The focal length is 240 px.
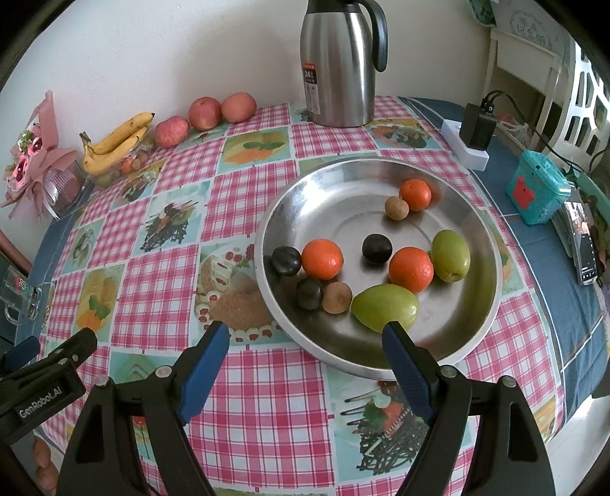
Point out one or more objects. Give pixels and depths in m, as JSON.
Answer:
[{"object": "steel tray", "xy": [477, 328], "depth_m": 0.142}]

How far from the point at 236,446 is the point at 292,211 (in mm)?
230

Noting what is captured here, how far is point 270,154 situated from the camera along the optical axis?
32.7 centimetres

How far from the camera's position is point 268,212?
8.72 inches

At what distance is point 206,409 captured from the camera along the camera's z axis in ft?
0.53

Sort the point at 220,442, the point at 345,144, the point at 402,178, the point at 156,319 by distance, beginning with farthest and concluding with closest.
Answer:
the point at 345,144, the point at 402,178, the point at 156,319, the point at 220,442

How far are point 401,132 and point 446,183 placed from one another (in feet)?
0.57

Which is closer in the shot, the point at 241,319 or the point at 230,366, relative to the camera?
the point at 230,366

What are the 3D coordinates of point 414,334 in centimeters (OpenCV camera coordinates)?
(9.4, 6.1, 17.7)

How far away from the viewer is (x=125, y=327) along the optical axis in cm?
20.8

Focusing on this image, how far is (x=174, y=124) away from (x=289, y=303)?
45.6 centimetres

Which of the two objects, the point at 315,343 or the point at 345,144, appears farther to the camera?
the point at 345,144

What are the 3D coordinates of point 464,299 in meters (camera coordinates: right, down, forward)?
(0.151, 0.035, 0.180)

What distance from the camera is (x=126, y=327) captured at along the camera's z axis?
0.685 ft

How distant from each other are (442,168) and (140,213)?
474 mm

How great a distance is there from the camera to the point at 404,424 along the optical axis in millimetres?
139

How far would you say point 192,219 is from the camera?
0.914ft

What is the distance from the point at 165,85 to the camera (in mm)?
345
